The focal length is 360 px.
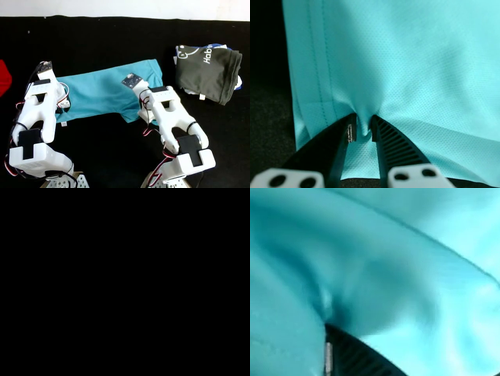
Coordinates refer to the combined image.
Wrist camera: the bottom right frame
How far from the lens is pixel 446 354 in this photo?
13.5 centimetres

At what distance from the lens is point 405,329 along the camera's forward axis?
129mm

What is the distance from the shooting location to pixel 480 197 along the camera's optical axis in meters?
0.12

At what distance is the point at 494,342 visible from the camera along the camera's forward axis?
13.6 centimetres

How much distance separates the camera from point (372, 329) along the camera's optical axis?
0.13m

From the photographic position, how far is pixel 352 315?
0.13 meters

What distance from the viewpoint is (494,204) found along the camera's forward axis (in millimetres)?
117

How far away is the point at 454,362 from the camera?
136 mm

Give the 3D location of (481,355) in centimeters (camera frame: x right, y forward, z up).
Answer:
(3.7, 13.7, -2.6)

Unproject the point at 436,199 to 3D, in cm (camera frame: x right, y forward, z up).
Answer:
(1.9, 11.3, 2.5)

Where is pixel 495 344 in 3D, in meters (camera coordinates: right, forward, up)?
(0.042, 0.136, -0.022)

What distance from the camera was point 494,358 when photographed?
5.42 inches
